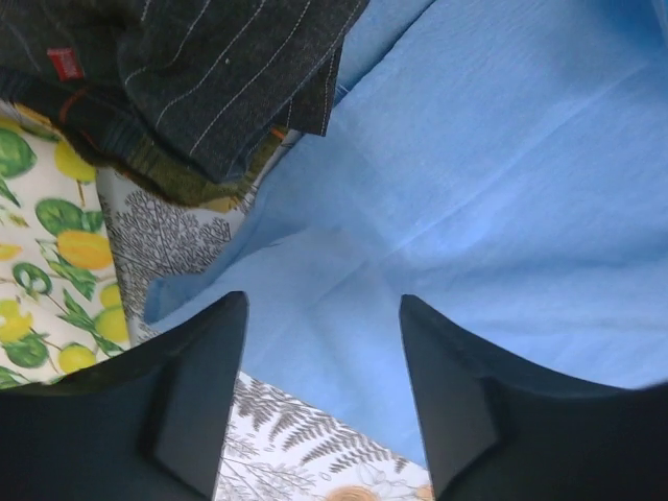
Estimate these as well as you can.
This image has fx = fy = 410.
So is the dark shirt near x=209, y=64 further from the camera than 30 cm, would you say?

No.

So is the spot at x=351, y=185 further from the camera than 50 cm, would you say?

No.

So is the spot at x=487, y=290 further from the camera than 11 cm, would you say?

Yes.

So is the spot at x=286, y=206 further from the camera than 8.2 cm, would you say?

Yes.

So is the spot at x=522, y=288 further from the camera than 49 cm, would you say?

No.

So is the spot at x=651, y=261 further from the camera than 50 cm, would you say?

No.

